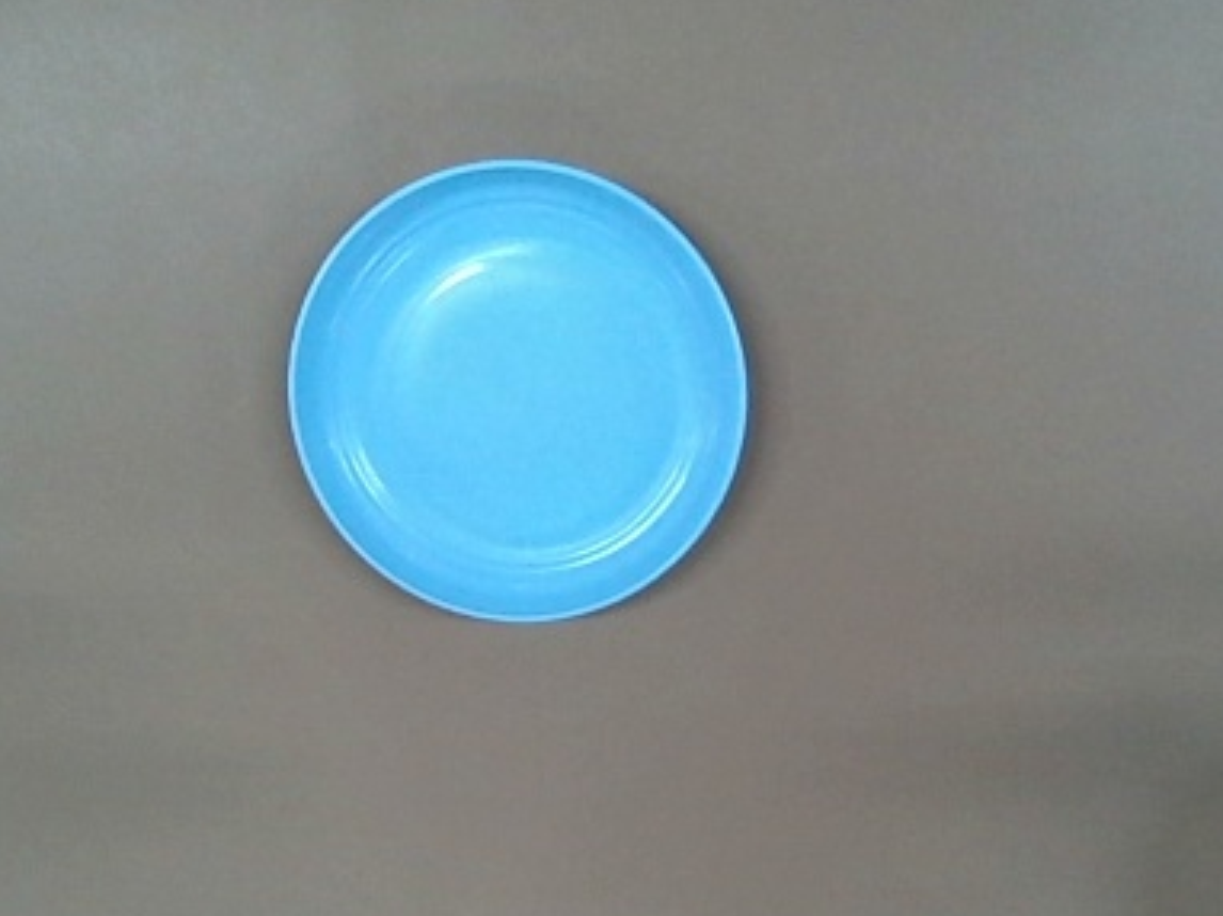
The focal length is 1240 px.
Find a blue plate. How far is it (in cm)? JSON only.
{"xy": [520, 385], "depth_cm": 55.0}
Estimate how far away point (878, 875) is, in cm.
61.0
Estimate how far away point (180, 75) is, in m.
0.53
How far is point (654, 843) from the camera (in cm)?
61.0
